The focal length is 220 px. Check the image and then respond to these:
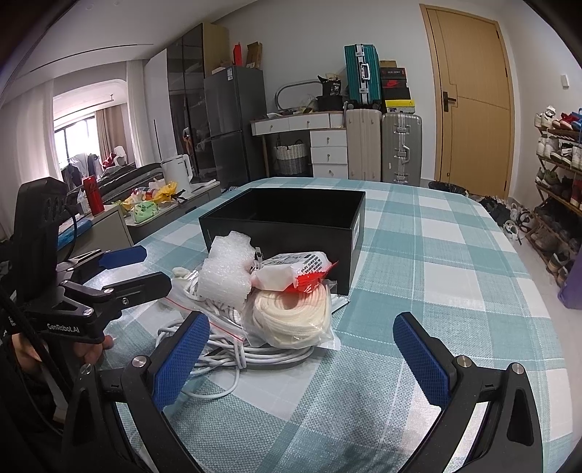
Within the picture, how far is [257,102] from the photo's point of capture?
81.82 inches

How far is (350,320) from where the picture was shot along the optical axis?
0.194 m

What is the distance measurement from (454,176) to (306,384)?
2.484m

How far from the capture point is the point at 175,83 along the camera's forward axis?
1.971 m

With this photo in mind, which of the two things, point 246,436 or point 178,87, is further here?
point 178,87

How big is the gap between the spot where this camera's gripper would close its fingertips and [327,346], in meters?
0.039

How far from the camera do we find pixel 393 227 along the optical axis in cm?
34.4

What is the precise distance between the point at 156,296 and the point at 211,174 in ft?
9.849

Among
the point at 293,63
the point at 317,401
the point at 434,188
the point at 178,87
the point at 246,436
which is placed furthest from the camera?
the point at 178,87

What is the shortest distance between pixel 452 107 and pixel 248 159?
221.8 centimetres

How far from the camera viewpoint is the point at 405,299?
0.207 metres

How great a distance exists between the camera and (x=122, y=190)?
133.3cm

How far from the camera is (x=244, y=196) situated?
0.315m

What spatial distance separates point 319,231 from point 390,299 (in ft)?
0.327

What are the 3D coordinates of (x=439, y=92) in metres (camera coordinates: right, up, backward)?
(1.348, 1.554, -1.443)

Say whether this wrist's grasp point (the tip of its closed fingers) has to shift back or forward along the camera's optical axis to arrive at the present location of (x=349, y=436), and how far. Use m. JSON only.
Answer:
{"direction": "back", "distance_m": 0.025}

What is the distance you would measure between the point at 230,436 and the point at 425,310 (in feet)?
0.653

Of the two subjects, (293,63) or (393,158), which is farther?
(293,63)

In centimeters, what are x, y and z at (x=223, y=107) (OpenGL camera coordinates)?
(-84.7, 157.4, -195.2)

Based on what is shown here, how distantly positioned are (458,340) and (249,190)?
0.329 m

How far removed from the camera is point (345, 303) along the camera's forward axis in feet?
0.679

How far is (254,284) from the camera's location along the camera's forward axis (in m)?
0.176

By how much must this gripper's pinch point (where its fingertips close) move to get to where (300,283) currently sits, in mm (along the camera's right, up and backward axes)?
(-2, 14, -26)

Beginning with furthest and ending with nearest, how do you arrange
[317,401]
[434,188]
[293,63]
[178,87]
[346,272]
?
[178,87] → [293,63] → [434,188] → [346,272] → [317,401]

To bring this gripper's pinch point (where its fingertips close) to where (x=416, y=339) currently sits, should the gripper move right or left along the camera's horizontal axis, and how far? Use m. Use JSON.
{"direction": "right", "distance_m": 0.048}

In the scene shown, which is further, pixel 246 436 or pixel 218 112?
pixel 218 112

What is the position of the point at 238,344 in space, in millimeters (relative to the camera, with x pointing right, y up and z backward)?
(-44, -63, -141)
